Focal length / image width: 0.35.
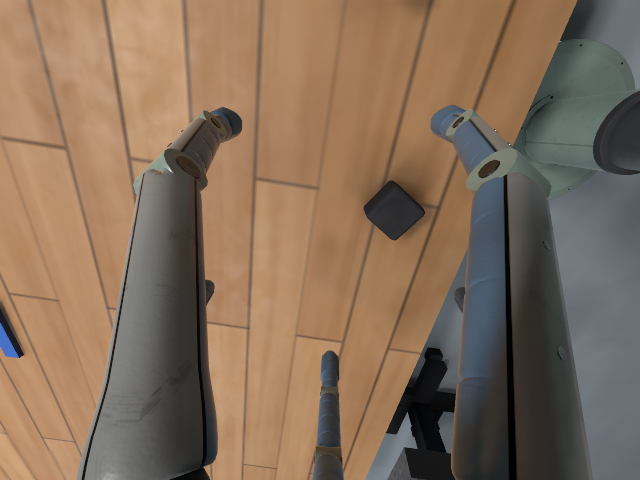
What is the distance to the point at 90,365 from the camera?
414 mm

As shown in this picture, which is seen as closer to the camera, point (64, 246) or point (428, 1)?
point (428, 1)

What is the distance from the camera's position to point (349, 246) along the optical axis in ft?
1.000

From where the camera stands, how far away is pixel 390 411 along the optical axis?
0.431 m

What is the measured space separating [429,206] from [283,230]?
172 mm

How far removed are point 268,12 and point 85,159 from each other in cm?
24.9

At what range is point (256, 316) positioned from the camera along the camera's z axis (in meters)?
0.356

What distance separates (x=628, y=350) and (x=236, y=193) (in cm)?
217.9

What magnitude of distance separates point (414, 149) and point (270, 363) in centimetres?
36.8

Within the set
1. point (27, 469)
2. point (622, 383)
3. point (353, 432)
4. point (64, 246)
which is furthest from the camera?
point (622, 383)

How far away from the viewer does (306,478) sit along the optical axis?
0.534 meters

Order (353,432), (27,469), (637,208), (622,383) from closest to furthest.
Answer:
(353,432) < (27,469) < (637,208) < (622,383)

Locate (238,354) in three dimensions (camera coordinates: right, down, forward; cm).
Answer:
(-12.8, 18.1, 38.9)

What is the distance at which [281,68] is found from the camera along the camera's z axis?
9.16 inches

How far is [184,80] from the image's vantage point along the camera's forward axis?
0.787 feet

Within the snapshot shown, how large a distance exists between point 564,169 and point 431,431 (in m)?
1.362

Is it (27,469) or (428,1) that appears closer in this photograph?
(428,1)

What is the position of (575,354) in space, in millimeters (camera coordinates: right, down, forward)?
(1425, 639, 1377)

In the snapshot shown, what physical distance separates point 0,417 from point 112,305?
0.437m

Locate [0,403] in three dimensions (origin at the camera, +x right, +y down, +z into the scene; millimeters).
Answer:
(-607, 311, 469)

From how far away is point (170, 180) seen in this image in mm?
62

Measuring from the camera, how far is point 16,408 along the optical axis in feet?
1.553

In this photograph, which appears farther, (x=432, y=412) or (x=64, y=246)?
(x=432, y=412)
